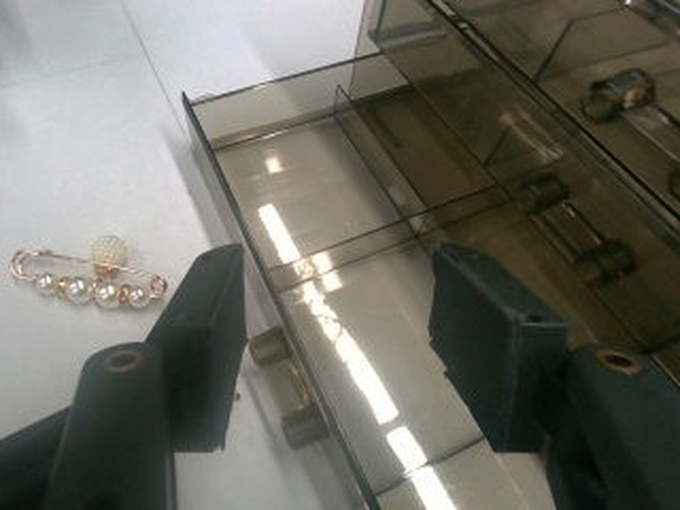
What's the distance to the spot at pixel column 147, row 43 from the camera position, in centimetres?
22.6cm

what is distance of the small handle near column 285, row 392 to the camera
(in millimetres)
148mm

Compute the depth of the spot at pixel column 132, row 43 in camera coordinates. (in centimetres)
22.4cm

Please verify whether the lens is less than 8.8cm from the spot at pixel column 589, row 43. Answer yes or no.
no

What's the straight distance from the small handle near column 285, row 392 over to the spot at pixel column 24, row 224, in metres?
0.118m

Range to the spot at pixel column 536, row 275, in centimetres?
18.0cm

